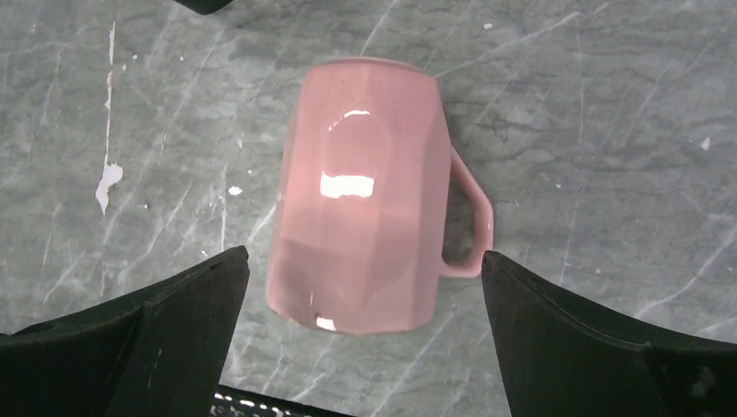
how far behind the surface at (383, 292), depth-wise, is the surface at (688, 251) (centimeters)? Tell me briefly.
6.2cm farther.
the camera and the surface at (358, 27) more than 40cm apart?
no
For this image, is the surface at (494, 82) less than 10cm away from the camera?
no
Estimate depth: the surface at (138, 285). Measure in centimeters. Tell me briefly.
It's 26.4cm away.
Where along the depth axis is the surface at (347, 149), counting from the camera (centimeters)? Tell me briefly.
Approximately 15.6cm.
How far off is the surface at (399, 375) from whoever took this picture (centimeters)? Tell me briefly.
Somewhere near 25.6cm.
